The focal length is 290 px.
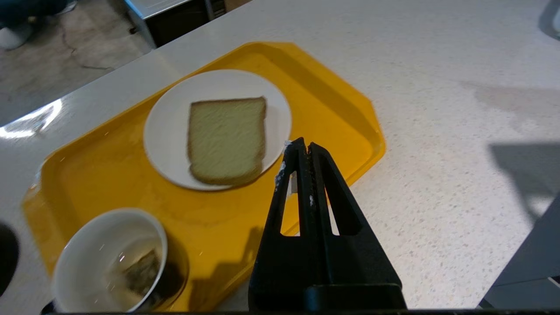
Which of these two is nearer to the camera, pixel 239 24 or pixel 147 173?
pixel 147 173

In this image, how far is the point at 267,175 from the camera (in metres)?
0.38

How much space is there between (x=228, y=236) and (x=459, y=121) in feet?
1.21

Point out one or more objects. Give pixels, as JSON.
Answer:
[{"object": "white-lined mug", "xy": [110, 258]}]

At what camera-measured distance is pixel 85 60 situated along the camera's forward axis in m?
1.65

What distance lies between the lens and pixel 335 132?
40.6 centimetres

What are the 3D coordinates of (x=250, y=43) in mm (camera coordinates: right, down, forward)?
(-53, -202, 482)

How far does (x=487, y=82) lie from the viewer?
45.7 centimetres

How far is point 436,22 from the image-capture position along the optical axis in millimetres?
538

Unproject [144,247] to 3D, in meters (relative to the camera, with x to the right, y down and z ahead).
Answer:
(-0.143, 0.090, 0.294)

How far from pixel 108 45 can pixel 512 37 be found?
1977 mm

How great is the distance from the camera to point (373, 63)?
1.582 feet

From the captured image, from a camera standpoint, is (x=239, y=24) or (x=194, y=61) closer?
(x=194, y=61)

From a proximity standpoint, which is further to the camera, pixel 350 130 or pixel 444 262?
pixel 350 130

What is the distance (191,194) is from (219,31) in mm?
325

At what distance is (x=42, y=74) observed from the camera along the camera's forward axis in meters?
1.58

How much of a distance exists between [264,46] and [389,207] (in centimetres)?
32.5

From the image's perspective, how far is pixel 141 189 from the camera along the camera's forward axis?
36.7cm
